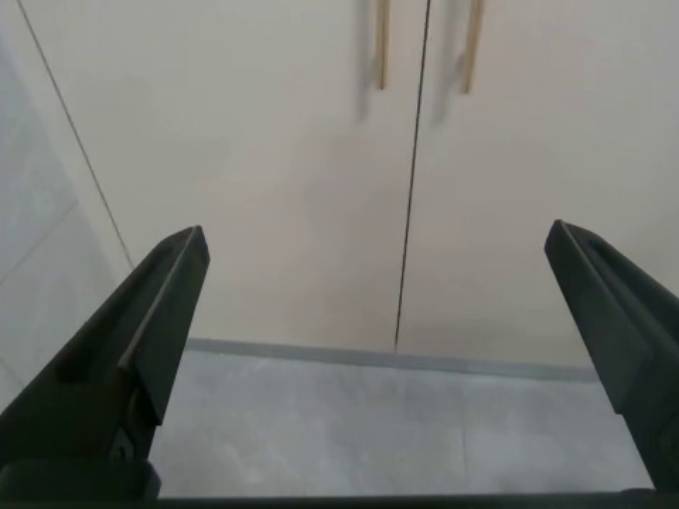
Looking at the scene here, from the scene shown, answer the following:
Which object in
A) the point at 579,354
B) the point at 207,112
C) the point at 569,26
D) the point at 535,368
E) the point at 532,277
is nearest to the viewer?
the point at 569,26

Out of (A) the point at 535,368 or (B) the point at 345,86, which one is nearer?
(B) the point at 345,86

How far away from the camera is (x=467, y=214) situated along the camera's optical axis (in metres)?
0.549

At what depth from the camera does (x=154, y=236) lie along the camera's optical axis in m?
0.624

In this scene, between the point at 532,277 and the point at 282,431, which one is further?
the point at 282,431

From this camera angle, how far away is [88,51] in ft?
1.515

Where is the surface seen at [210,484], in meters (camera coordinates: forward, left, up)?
(0.696, 0.200, -0.353)

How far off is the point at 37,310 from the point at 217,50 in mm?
370

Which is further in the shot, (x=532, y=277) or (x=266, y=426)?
(x=266, y=426)

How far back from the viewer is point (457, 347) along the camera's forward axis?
71.7 cm

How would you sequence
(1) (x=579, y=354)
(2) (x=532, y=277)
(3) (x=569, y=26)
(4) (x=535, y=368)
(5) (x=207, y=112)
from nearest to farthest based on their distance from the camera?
1. (3) (x=569, y=26)
2. (5) (x=207, y=112)
3. (2) (x=532, y=277)
4. (1) (x=579, y=354)
5. (4) (x=535, y=368)

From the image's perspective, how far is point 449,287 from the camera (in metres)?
0.633

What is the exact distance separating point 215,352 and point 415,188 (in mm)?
539

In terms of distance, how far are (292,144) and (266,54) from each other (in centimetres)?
9.8

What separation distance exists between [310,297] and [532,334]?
1.101 ft

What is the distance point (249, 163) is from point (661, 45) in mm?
422

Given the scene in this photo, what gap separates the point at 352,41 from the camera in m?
0.432

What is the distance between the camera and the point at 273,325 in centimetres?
72.7

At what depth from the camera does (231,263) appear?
644mm

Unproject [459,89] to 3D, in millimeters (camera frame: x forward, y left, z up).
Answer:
(452, -118, 163)

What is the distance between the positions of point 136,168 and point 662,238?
0.638m

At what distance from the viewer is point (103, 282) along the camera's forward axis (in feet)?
2.159

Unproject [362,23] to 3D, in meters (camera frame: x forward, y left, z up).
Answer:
(0.420, -0.021, 0.212)
